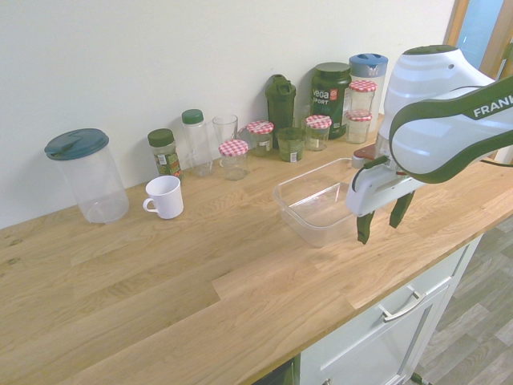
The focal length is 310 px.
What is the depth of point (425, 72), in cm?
42.0
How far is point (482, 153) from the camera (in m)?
0.327
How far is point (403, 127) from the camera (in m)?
0.375
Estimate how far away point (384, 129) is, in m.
0.500
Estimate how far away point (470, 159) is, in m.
0.337
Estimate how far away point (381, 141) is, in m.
0.510
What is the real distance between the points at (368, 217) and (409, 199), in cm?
11.0
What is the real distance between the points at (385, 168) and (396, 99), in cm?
11.4
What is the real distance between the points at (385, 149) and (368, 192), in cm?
7.4
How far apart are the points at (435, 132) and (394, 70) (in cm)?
16.0
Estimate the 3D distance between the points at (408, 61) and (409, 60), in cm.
0.3
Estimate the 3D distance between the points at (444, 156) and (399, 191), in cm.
22.1
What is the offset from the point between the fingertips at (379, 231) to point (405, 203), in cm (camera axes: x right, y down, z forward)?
3.8, -5.8, -2.9
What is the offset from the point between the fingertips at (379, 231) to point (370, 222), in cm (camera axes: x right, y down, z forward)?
-4.0, -2.4, -6.0
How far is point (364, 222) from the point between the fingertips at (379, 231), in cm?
7.7
